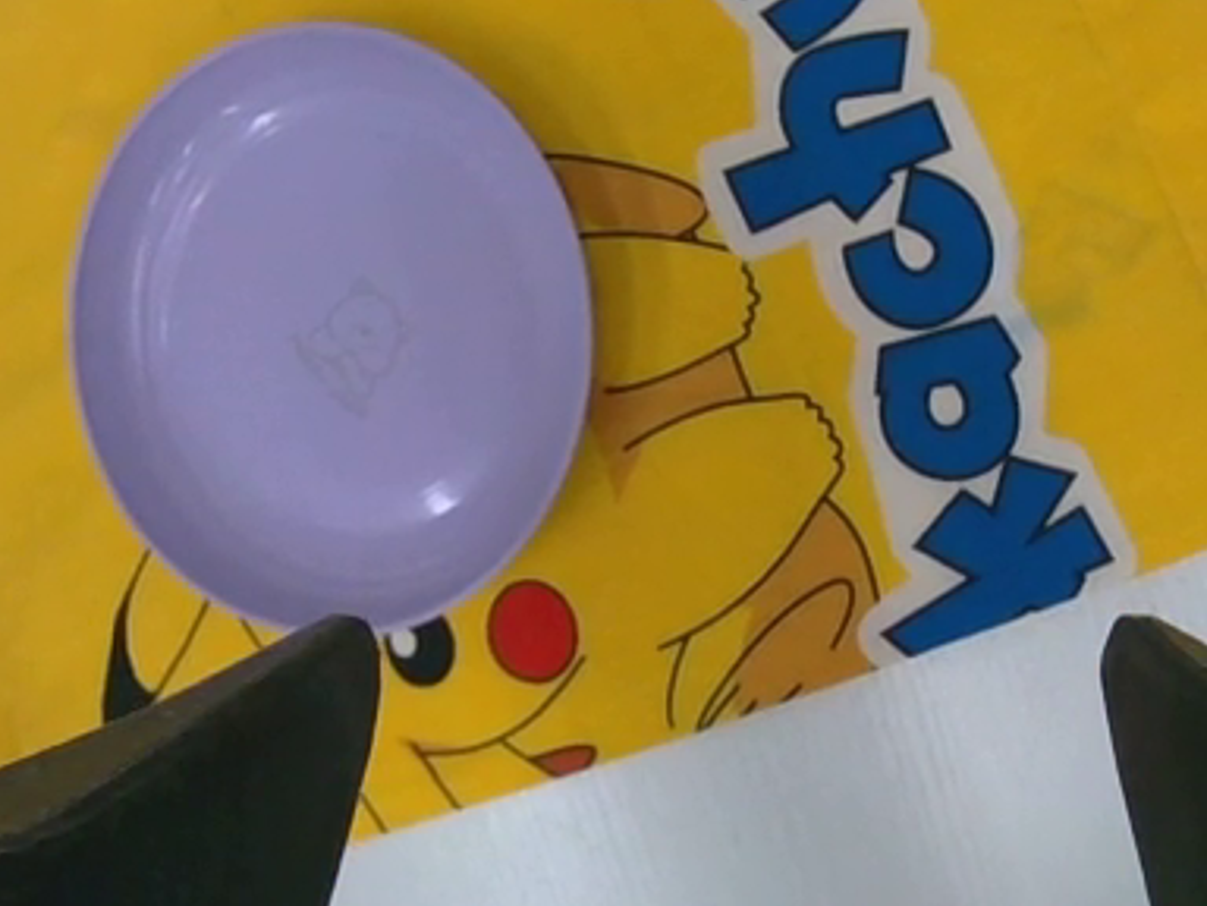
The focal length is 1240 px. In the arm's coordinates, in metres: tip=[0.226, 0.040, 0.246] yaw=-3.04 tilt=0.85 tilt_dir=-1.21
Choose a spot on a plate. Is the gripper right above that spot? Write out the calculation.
Plate: at (331, 306)
Going straight down, the gripper lands at: (963, 493)
Gap right in the picture ≈ -0.216 m
Gap up in the picture ≈ 0.059 m
Picture right, in the arm's axes = (cos(yaw), sin(yaw)) = (cos(-3.04), sin(-3.04)) = (-0.995, -0.101)
Picture up, in the arm's axes = (-sin(yaw), cos(yaw)) = (0.101, -0.995)
Move = gap right × picture right + gap up × picture up = -0.216 × (-0.995, -0.101) + 0.059 × (0.101, -0.995) = (0.221, -0.037) m
Goal = tip + move = (0.226, 0.040) + (0.221, -0.037) = (0.447, 0.003) m
Length of the move = √(0.221² + (-0.037)²) = 0.224 m
Lined up (within 0.02 m)? 0.224 ≥ 0.02, so no
